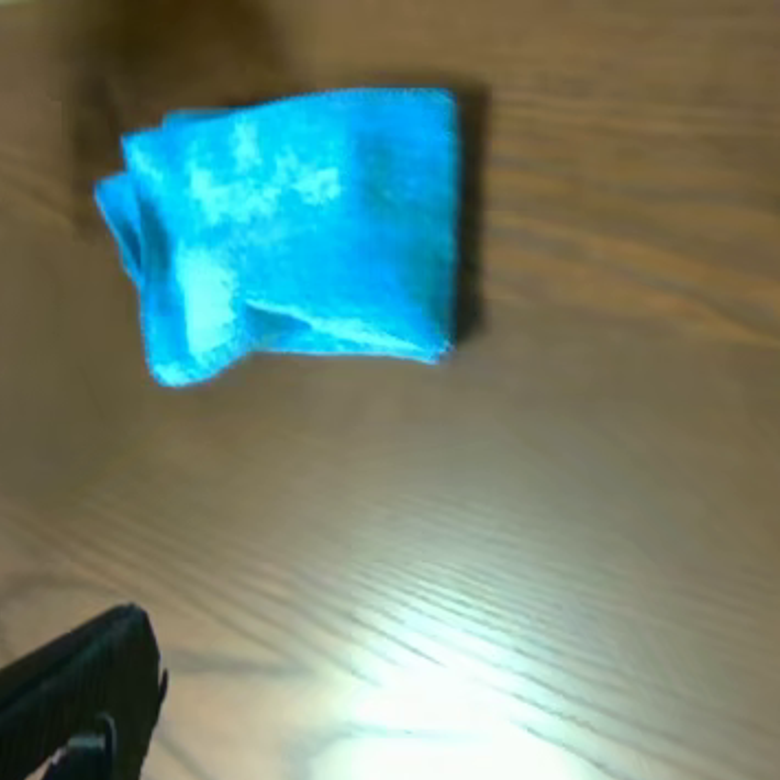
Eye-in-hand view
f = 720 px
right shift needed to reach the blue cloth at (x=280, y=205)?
no
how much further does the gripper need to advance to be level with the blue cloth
22.2 cm
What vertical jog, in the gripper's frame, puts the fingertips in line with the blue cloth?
up by 2.0 cm
